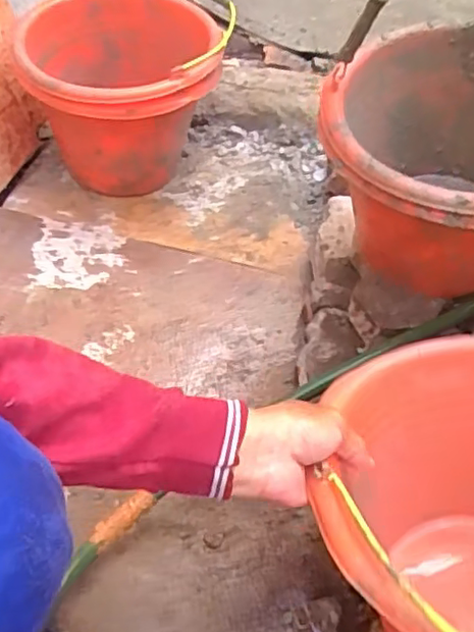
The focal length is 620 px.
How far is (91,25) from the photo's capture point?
942 mm

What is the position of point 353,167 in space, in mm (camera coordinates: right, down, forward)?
(107, -140, 585)

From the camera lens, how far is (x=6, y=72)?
0.904 m

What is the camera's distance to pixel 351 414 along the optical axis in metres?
0.547

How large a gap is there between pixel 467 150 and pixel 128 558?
0.617m

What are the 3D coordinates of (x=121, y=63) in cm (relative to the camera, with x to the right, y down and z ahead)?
(-19.0, -41.1, 98.7)

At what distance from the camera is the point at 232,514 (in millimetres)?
687

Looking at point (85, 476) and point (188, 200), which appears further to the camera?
point (188, 200)

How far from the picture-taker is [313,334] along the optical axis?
0.794m

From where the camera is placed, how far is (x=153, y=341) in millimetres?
819

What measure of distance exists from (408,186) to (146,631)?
474 millimetres

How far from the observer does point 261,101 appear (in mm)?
1099

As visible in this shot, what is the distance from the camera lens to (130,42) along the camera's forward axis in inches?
38.09

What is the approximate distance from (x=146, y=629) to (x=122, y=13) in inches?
33.16

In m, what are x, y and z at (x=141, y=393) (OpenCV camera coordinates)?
(-0.065, 0.052, 0.412)

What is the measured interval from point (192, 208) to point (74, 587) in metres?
0.583

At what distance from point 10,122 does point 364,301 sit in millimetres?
587

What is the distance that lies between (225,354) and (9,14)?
23.80 inches

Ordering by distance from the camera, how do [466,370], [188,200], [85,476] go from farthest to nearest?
[188,200] → [466,370] → [85,476]

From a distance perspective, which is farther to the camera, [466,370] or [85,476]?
[466,370]

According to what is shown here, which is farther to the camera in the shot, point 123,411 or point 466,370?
point 466,370

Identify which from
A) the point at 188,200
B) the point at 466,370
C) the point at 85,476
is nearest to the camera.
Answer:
the point at 85,476

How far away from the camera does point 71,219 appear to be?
3.059 feet
